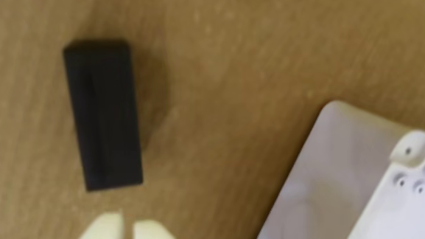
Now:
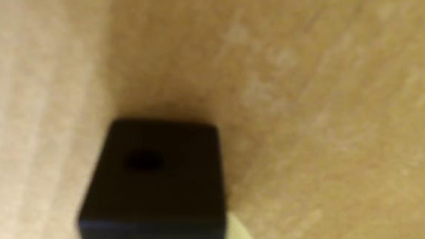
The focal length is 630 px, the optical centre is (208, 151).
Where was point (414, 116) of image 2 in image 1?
[209, 42]
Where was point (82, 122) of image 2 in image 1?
[26, 44]
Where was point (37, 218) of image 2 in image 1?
[0, 117]
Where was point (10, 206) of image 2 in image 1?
out of view
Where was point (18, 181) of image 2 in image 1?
out of view
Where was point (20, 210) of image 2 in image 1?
out of view
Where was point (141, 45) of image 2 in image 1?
out of view
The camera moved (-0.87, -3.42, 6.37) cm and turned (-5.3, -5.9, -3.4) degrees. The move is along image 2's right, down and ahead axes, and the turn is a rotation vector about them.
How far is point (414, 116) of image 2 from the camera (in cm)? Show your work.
Same point in image 1: (209, 42)
Lens distortion: small
Without the rotation = (209, 42) rotated by (5.3, 5.9, 3.4) degrees = (283, -18)
Parallax in y = -18 - 116 = -134 px
Pixels from centre = -18 - 151 = -169 px
Depth = (focal length * move down - pixels from centre * move ahead) / parallax = (630 * (-3.42) - (-169) * 6.37) / (-134) = (-2154.6 - (-1076.53)) / (-134) = -1078.07 / (-134) = 8.0 cm
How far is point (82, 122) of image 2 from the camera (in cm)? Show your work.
Same point in image 1: (26, 44)
Lens distortion: small
Without the rotation = (26, 44) rotated by (5.3, 5.9, 3.4) degrees = (100, -23)
Parallax in y = -23 - 122 = -145 px
Pixels from centre = -23 - 151 = -174 px
Depth = (focal length * move down - pixels from centre * move ahead) / parallax = (630 * (-3.42) - (-174) * 6.37) / (-145) = (-2154.6 - (-1108.38)) / (-145) = -1046.22 / (-145) = 7.2 cm
